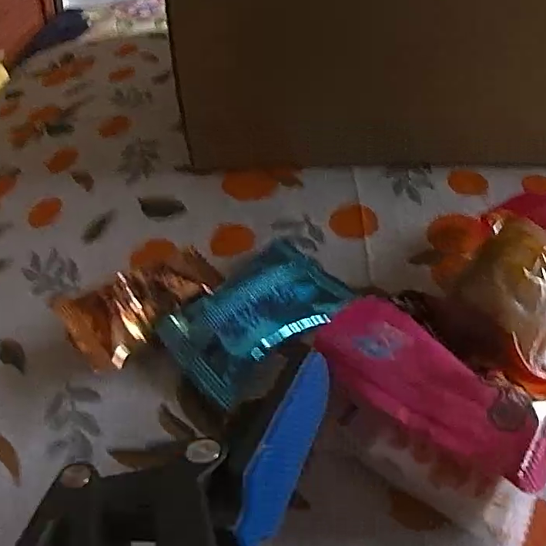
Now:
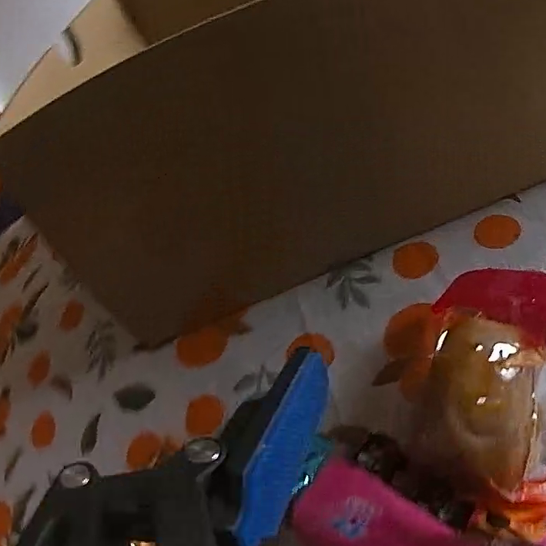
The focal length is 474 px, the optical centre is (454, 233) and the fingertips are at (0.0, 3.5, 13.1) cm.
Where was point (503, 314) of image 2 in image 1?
out of view
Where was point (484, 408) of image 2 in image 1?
[527, 281]
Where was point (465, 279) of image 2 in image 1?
[516, 200]
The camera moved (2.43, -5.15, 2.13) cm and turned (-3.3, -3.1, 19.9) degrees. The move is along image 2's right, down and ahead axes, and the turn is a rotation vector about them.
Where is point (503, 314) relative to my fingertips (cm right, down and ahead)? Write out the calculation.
In image 1: out of view, so can't triangulate
Estimated depth ≈ 15.2 cm
Right of the camera = (x - centre x) × depth / focal length = (503 - 454) × 15.2 / 474 = 1.6 cm
Down from the camera = (y - centre y) × depth / focal length = (314 - 233) × 15.2 / 474 = 2.6 cm
Offset = (right, down, depth) - fingertips = (1.6, 2.6, 15.2) - (0.0, 3.5, 13.1) = (1.6, -0.9, 2.1) cm
If I closed now, would that point be between the fingertips? no
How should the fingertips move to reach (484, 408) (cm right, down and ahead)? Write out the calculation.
In image 1: (527, 281)
Lens distortion: small
With the camera's turn undone = (527, 281) rotated by (3.3, 3.1, -19.9) degrees = (560, 222)
Disparity in y = 222 - 408 = -186 px
Pixels from centre = 222 - 233 = -11 px
Depth = (focal length × move down - pixels from centre × move ahead) / disparity = (474 × (-5.15) - (-11) × 2.13) / (-186) = (-2441.1 - (-23.43)) / (-186) = -2417.67 / (-186) = 13.0 cm
Right of the camera ≈ 0.9 cm
Down from the camera ≈ 5.0 cm
Offset = (right, down, depth) - fingertips = (0.9, 5.0, 13.0) - (0.0, 3.5, 13.1) = (0.9, 1.5, -0.1) cm
If I closed now, would that point be between the fingertips? maybe
